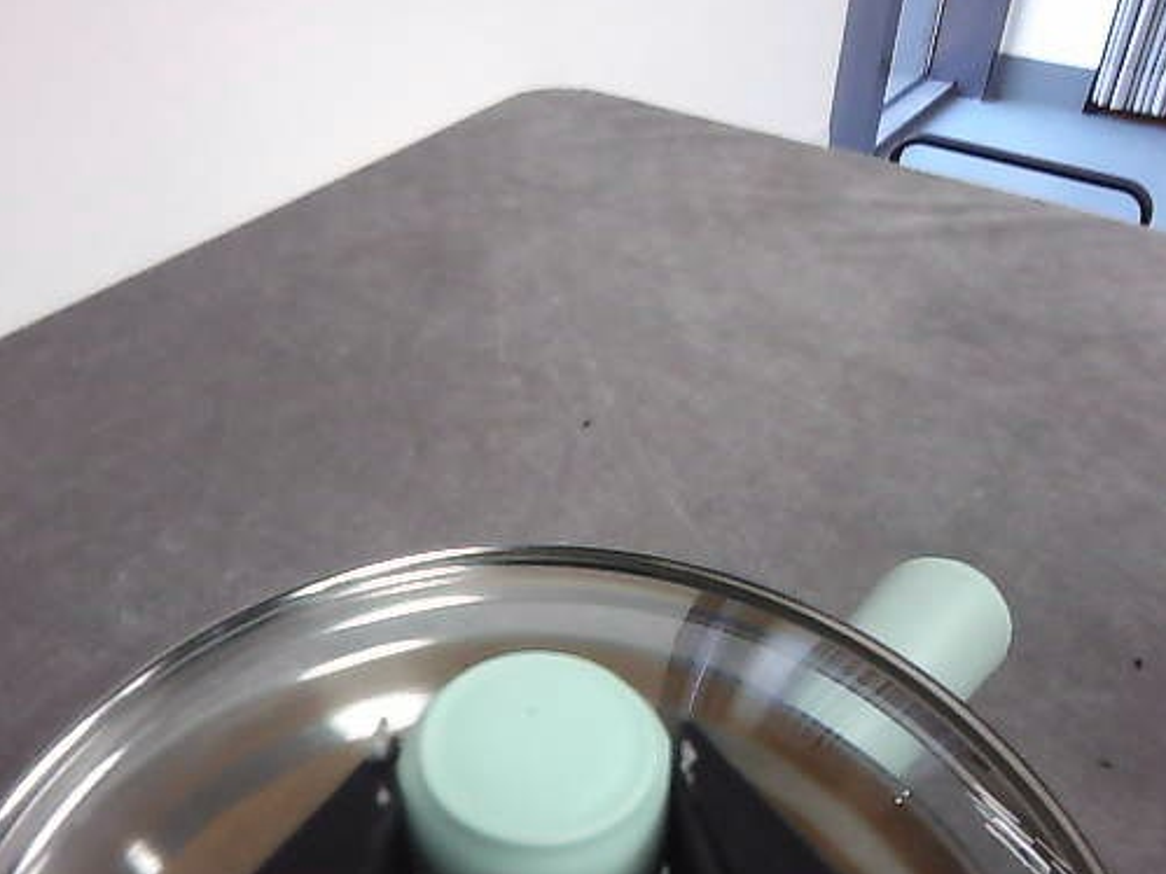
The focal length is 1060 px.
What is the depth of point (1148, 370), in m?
0.530
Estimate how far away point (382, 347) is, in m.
0.548
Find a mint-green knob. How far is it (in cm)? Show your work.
Location: (533, 767)
Opposite edges: (403, 788), (667, 788)
Apparent span = 667 - 403 = 264 px
True span: about 2.6 cm
Depth = focal length * true span / apparent span = 1060 * 2.6 / 264 = 10.4 cm
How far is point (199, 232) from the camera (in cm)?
63.1
